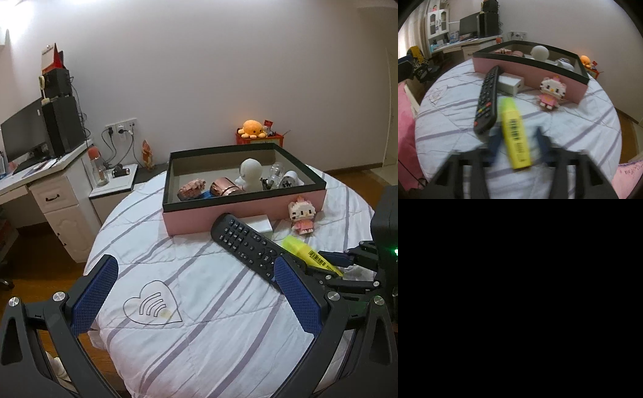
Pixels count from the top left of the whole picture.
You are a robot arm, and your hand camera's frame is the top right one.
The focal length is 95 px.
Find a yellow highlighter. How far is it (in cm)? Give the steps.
Location: (514, 127)
Endpoints: (503, 135), (525, 130)
Size in pixels = √((525 − 503)² + (135 − 130)²) = 23 px
True size ≈ 2.6 cm
Depth = focal length × true size ÷ size in pixels = 95 × 2.6 ÷ 23 = 10.7 cm
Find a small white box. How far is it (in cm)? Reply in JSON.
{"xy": [510, 83], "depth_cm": 16.1}
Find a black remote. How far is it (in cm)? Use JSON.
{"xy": [486, 99], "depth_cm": 12.3}
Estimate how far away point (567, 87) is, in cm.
15.2
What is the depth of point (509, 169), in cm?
8.3
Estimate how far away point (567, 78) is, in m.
0.14
